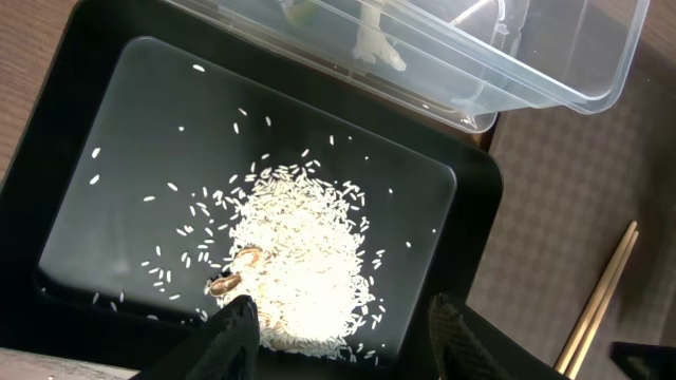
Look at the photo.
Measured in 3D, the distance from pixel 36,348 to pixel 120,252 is 0.059 meters.
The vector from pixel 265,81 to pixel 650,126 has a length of 0.368 meters.
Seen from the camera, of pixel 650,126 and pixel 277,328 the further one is pixel 650,126.
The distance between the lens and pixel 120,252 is 0.207 meters.
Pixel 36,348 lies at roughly 0.166 meters from the camera.
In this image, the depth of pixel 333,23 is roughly 0.188 meters.
